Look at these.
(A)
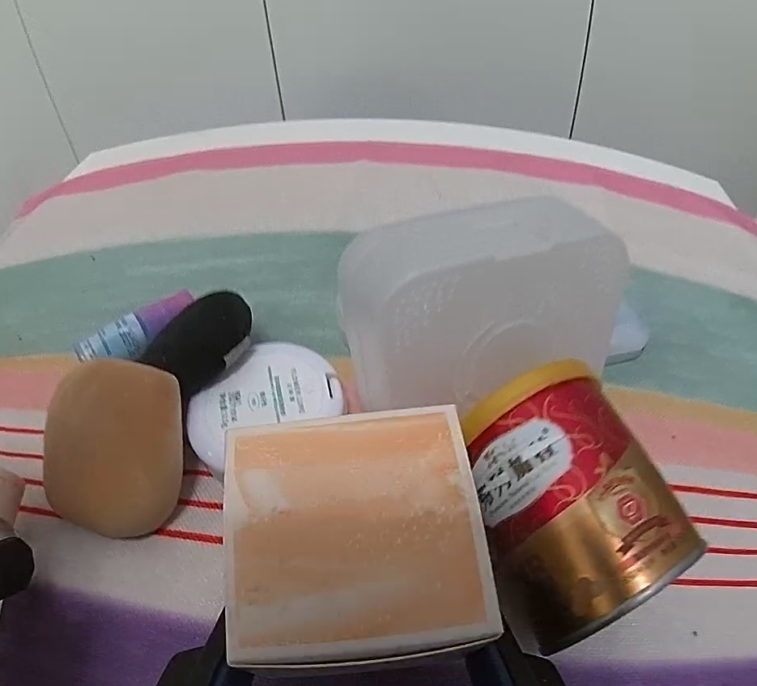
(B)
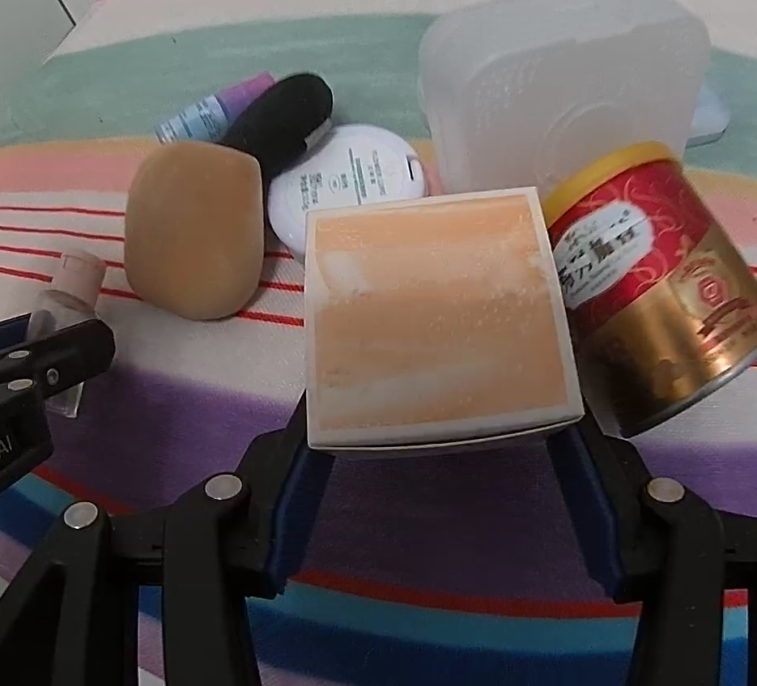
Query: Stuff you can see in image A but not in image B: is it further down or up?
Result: up
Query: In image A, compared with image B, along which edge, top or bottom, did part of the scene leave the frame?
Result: bottom
